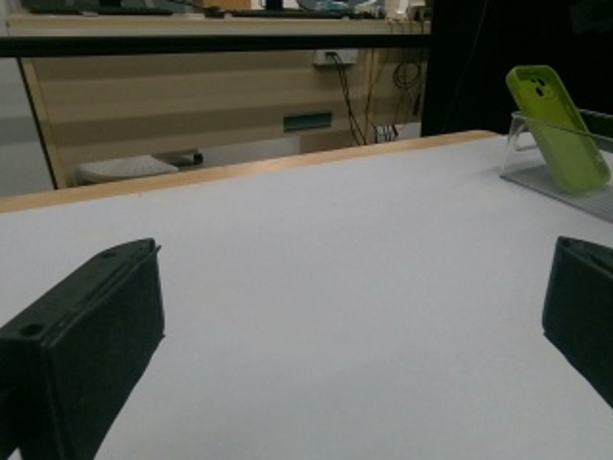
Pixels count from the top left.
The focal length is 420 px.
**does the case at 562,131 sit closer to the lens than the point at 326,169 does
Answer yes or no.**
Yes

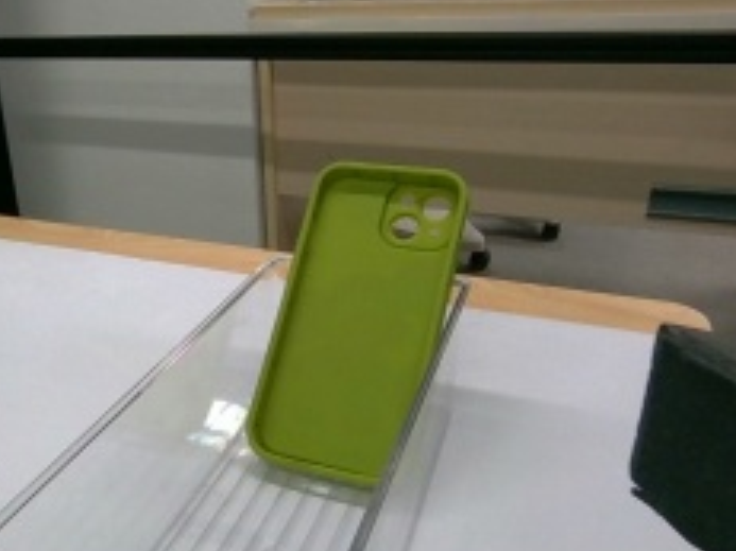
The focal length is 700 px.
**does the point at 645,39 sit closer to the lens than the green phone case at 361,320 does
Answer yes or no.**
No

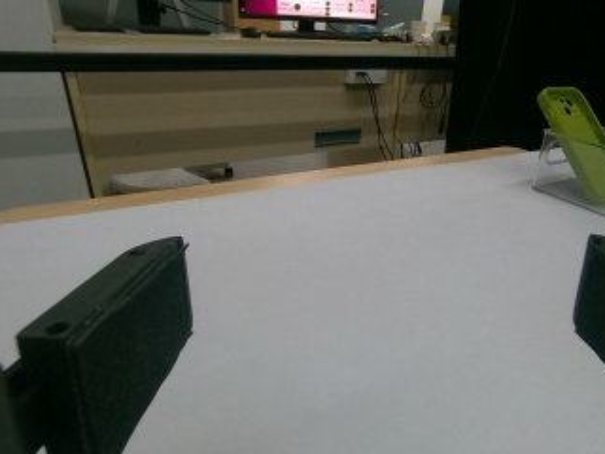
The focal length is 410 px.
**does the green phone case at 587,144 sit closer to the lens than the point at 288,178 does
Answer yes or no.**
Yes

